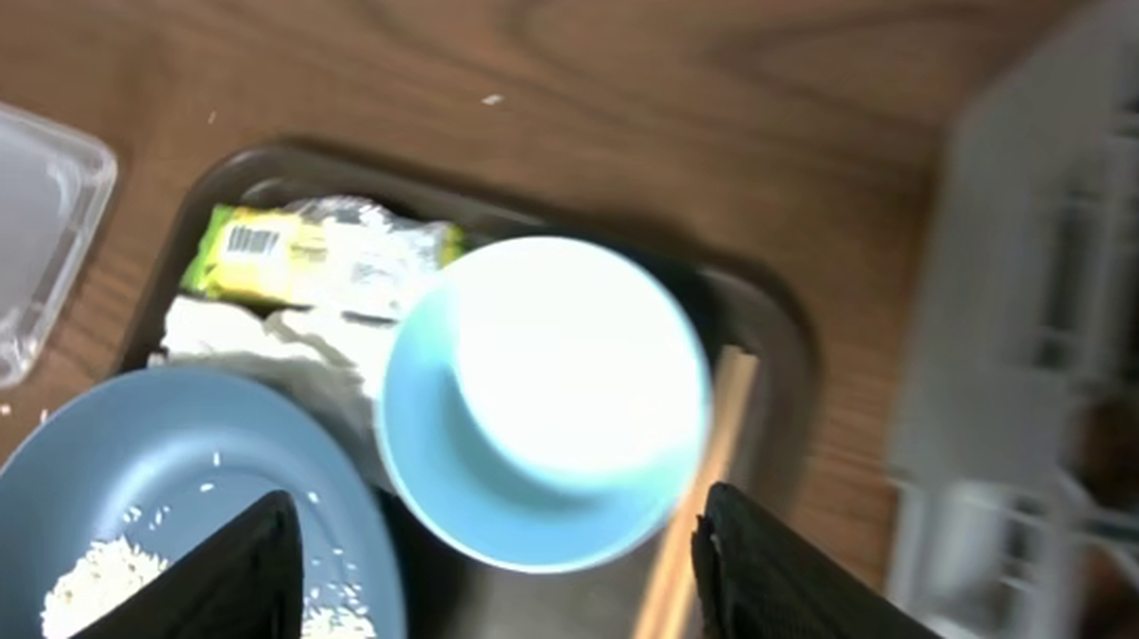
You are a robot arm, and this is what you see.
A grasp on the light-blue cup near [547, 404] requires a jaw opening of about 11.9cm.
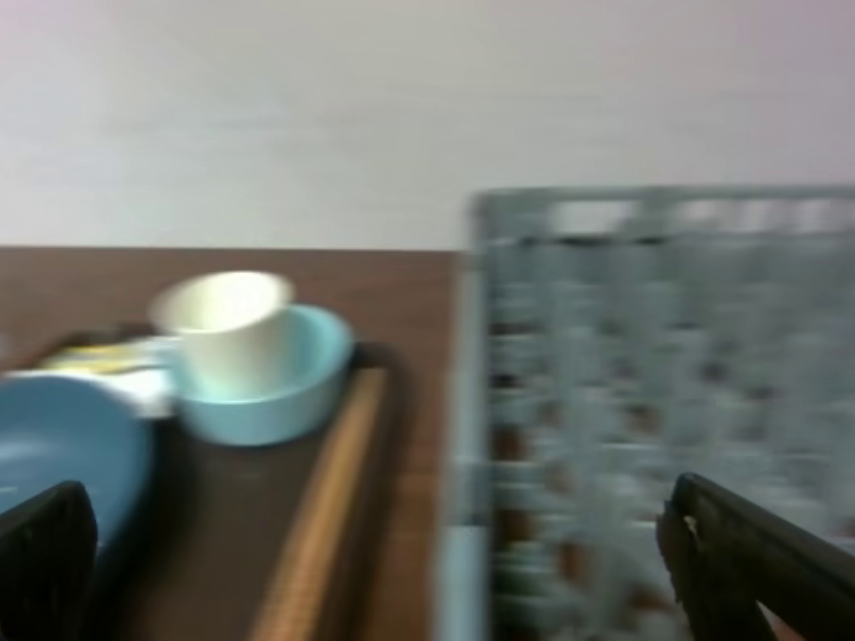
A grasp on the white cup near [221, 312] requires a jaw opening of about 7.3cm.
